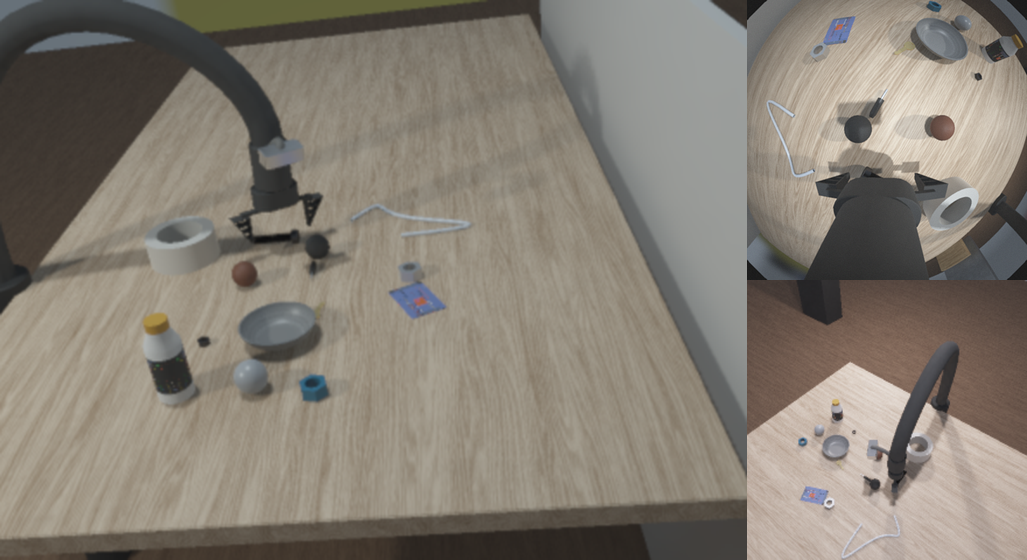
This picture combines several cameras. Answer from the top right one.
The bowl @ (942, 39) to the ball @ (858, 129), how far? I get 0.238 meters.
how far apart the nut @ (818, 49) and the key @ (905, 47) Somewhere around 0.163 meters.
Guess how far the plug @ (877, 105) is from the lens. Maybe 0.161 meters.
In this picture, how far from the camera is the ball @ (858, 129)? Estimated at 0.138 meters.
Quick check: how far is the spot at pixel (968, 69) from the plug @ (877, 105)? I'd say 0.203 meters.
How far does the camera sit from the nut @ (818, 49)? That's 0.140 meters.
Distance of the spot at pixel (940, 110) from the lens? Close to 0.176 meters.
